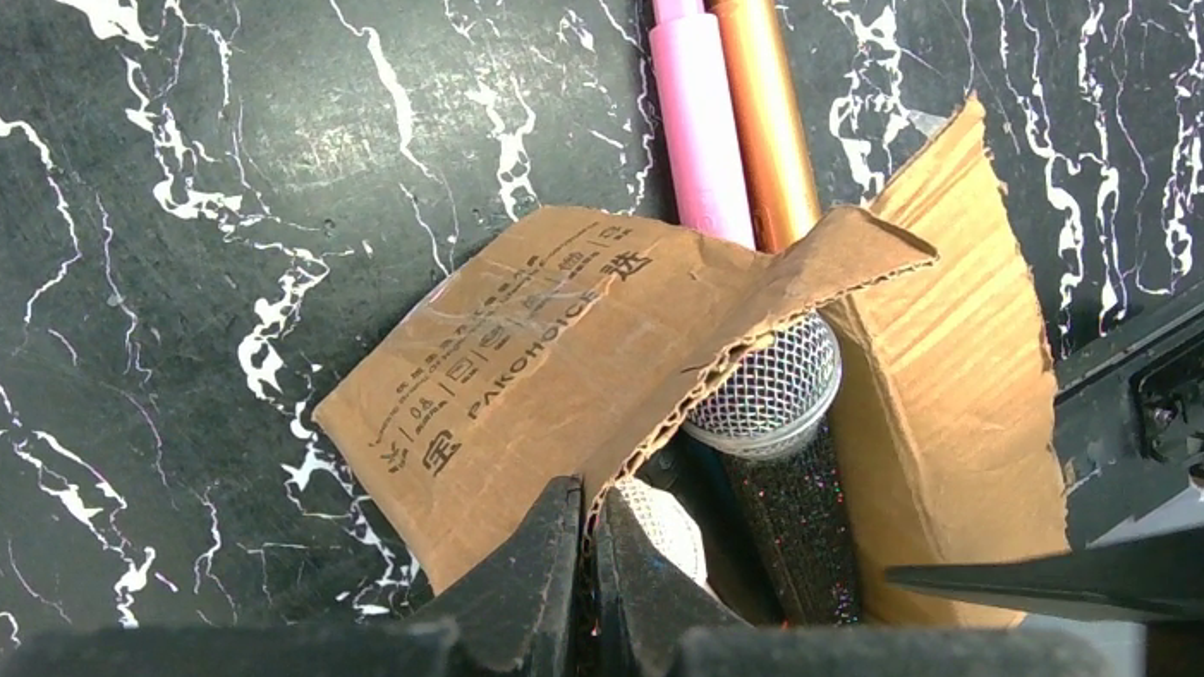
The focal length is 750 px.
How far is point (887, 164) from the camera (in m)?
0.42
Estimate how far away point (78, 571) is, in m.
0.30
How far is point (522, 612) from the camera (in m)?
0.08
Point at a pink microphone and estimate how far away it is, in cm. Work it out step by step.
Pixel: (687, 55)
Endpoints: (664, 123), (732, 111)
Apparent size = sqrt((732 - 664)^2 + (123 - 111)^2) = 69 px
Real size: about 3.2 cm
Depth = focal length * real size / apparent size = 750 * 3.2 / 69 = 34.8 cm
